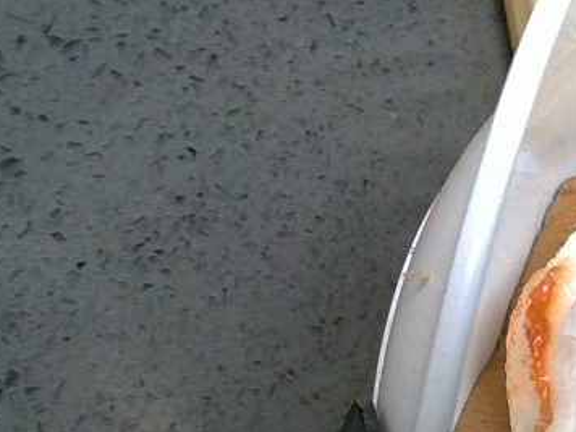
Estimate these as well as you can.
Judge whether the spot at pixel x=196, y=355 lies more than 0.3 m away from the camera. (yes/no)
no
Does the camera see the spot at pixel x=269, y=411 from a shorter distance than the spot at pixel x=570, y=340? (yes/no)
no
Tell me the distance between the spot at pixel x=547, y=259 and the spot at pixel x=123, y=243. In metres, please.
0.091
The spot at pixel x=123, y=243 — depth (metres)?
0.114
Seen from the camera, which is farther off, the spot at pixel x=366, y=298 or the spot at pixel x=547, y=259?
spot at pixel x=366, y=298
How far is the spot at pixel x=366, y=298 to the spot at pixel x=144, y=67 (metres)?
0.082
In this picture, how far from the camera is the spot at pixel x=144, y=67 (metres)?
0.116
